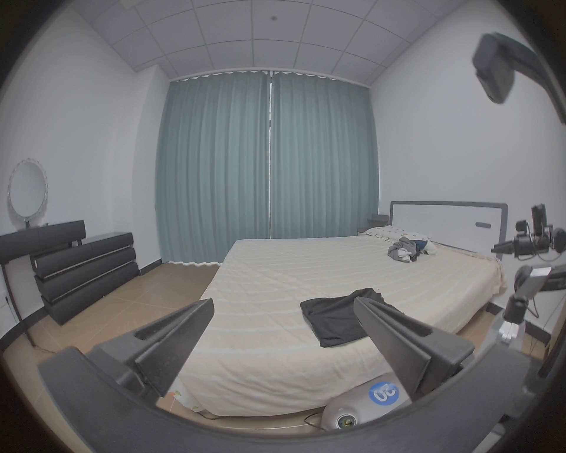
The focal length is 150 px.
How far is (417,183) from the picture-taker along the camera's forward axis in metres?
1.380

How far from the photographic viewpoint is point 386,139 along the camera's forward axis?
177.7 cm

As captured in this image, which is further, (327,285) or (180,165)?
(180,165)

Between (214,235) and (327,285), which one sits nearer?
(327,285)

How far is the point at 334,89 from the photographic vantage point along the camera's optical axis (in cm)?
182.7

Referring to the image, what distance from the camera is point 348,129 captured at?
6.354 ft

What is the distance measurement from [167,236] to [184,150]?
3.956 feet

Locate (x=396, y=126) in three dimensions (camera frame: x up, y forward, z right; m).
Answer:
(1.360, 1.535, 1.541)

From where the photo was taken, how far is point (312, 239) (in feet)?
5.431

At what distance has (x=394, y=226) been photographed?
5.721ft

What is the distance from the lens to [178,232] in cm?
186.4

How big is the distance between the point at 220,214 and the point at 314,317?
71.17 inches

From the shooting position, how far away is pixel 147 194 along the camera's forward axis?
1.585 meters

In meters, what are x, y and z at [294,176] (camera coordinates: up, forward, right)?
(0.665, 1.957, 0.153)

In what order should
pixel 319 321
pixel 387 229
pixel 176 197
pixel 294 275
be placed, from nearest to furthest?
pixel 319 321
pixel 294 275
pixel 387 229
pixel 176 197

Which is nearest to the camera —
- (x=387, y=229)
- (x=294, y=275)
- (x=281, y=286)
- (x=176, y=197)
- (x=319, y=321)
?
(x=319, y=321)

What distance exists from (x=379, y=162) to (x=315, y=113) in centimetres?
122.0

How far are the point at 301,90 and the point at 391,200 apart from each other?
209.0 cm

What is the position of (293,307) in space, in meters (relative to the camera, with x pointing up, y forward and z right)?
(-0.284, 0.501, 0.037)

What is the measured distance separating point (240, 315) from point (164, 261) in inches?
84.94

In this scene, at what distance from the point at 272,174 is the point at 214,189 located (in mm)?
785

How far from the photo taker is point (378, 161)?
6.676 ft

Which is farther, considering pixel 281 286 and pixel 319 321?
pixel 281 286
